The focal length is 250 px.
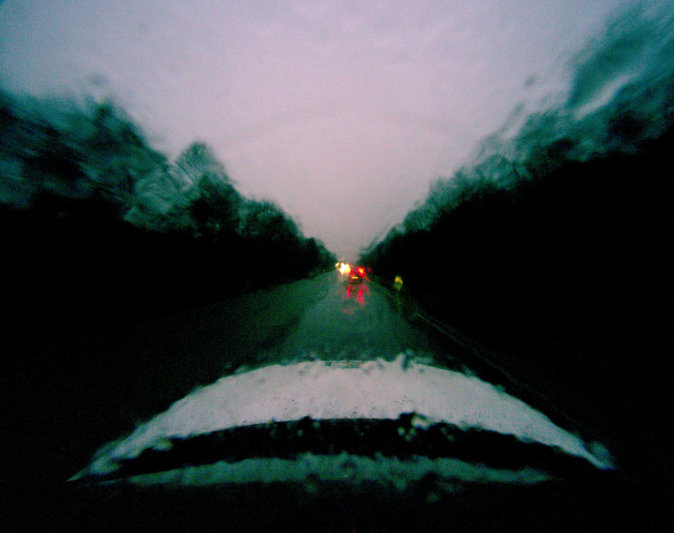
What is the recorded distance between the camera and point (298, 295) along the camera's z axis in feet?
41.7

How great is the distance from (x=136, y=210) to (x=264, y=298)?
860cm

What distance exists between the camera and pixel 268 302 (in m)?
10.8

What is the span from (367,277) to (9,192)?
1997 centimetres

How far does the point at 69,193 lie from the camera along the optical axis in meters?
9.23

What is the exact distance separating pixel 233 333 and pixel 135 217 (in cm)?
1072

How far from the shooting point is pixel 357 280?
904 inches

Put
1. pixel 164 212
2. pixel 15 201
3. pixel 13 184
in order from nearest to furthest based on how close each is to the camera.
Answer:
1. pixel 13 184
2. pixel 15 201
3. pixel 164 212

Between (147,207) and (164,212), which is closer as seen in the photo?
(147,207)

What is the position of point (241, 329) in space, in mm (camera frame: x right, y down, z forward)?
(-2481, 1571, 6264)

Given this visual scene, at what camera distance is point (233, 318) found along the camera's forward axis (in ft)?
23.7

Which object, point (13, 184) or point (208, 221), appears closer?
point (13, 184)

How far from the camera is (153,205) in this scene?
13.2 metres

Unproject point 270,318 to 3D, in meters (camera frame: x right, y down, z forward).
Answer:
(-2.12, 1.57, 7.54)

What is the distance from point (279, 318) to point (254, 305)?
295 centimetres

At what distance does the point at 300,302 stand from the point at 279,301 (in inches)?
44.7

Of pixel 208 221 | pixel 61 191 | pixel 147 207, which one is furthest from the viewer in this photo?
pixel 208 221

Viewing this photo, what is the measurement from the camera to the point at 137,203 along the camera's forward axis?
13.3 m

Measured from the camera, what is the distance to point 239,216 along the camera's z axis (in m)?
26.1

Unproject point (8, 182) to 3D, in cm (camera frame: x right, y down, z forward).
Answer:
(-948, -232, 717)

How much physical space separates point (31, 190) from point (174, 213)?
25.2ft

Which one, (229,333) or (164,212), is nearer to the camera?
(229,333)

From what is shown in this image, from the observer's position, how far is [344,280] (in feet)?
75.2
